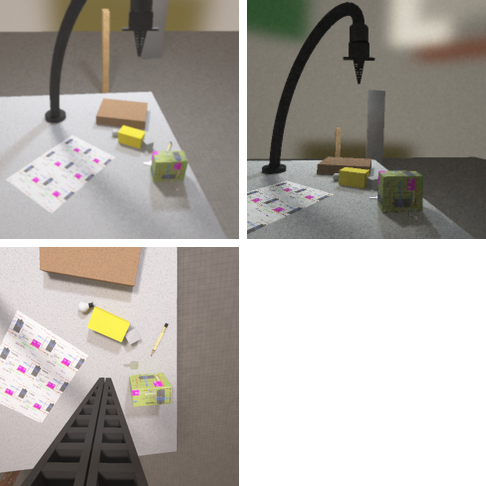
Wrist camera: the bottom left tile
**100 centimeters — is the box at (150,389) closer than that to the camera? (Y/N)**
Y

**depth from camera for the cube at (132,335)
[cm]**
approx. 42.4 centimeters

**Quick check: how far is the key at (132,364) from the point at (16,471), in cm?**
approx. 147.3 centimeters

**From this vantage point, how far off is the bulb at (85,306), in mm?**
approx. 400 millimeters

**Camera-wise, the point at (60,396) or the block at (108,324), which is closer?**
the block at (108,324)

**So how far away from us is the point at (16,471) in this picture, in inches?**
approx. 52.3 inches

